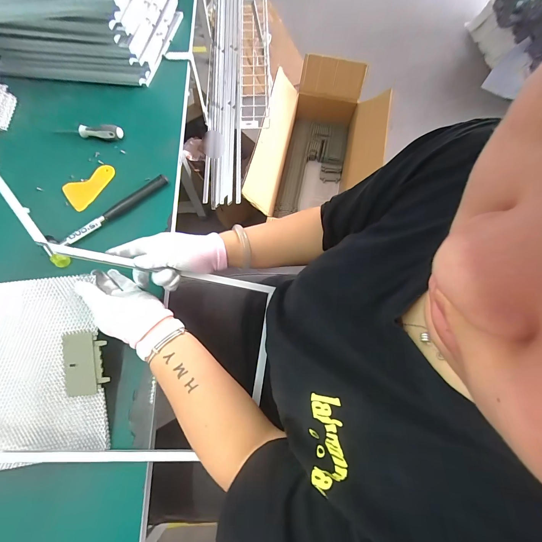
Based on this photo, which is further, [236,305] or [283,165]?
[283,165]

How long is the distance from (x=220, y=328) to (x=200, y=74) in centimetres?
184.4

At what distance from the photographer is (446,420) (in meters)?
0.19

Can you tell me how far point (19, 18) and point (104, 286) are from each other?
53.9 cm

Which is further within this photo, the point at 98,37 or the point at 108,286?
the point at 98,37

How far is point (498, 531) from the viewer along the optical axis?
148 mm

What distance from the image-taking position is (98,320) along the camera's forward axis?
40.4 centimetres

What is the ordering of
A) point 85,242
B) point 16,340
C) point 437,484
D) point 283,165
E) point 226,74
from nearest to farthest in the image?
point 437,484 < point 16,340 < point 85,242 < point 226,74 < point 283,165

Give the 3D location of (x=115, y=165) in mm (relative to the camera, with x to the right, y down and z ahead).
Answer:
(-315, -215, 585)

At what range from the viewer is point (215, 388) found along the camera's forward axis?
0.36 meters

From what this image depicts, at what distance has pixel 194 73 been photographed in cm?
72.0

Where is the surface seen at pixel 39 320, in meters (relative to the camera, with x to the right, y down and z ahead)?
(-0.328, 0.069, 0.408)

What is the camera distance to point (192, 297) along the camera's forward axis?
0.55 m

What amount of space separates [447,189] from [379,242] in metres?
0.07

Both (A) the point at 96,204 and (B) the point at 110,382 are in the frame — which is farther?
(A) the point at 96,204

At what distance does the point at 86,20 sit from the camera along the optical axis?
1.715 feet

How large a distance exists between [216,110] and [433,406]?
0.92m

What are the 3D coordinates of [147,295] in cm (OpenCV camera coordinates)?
(-18.2, 3.6, 42.4)

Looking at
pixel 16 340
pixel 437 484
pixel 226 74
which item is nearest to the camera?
pixel 437 484

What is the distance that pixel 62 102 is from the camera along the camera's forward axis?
0.62 m

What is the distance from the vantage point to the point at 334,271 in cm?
32.9

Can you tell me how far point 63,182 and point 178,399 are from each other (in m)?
0.49

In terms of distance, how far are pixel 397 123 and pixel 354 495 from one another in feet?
7.20
